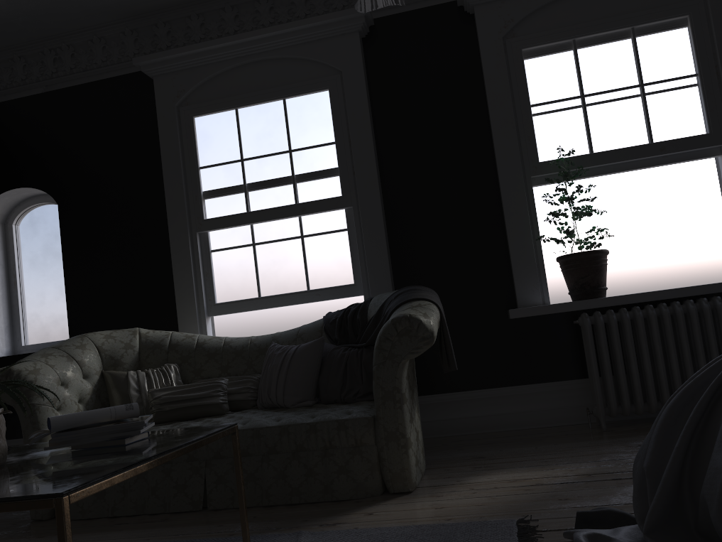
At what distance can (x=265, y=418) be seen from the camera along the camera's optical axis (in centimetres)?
376

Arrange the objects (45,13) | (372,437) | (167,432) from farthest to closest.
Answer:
(45,13) > (372,437) > (167,432)

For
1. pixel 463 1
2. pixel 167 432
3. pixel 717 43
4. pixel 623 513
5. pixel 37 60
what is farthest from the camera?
pixel 37 60

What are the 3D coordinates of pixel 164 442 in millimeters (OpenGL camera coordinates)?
(-693, -605, -2203)

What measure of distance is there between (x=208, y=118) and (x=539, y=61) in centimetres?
276

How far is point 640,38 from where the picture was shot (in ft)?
15.7

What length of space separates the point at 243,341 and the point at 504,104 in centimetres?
269

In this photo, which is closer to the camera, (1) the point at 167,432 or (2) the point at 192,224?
(1) the point at 167,432

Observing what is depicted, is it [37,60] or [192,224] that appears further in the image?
[37,60]

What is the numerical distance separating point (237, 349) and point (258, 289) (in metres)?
0.77

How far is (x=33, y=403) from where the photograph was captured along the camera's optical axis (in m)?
3.80

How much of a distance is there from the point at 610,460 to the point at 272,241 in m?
3.08

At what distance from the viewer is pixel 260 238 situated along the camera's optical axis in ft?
17.4

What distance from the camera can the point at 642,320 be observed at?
4.34 metres

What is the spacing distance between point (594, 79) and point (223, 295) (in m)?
3.43

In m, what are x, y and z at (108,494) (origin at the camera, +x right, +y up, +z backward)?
(-1.47, -1.30, -3.64)

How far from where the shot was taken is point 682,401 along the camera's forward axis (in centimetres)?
223

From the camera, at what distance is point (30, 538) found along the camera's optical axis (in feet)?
11.0

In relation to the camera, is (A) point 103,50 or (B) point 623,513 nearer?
(B) point 623,513

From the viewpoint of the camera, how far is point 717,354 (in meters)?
4.23

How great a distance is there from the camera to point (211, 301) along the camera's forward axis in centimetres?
533

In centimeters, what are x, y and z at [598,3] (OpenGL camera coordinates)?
(182, 204, -486)

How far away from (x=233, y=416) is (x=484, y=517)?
1833 mm
